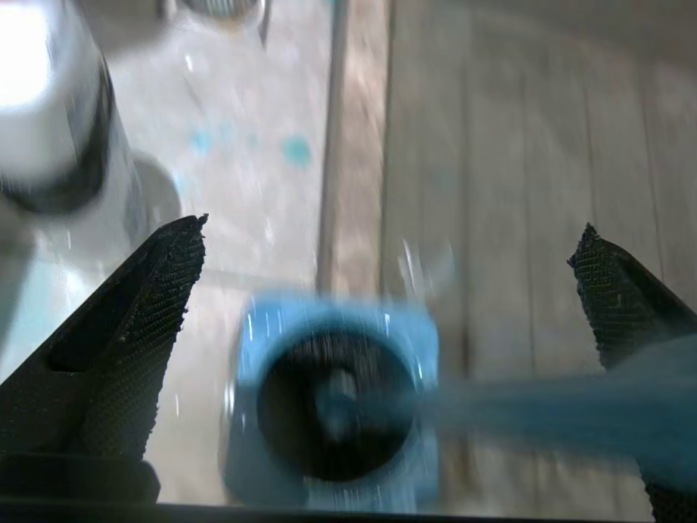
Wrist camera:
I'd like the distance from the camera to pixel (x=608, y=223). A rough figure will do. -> 19 inches
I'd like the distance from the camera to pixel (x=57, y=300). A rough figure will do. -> 14 inches
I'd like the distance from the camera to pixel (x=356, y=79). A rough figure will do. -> 15 inches
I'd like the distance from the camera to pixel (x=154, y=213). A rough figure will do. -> 15 inches
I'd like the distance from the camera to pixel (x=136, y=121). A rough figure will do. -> 16 inches
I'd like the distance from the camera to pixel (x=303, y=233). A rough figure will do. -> 16 inches
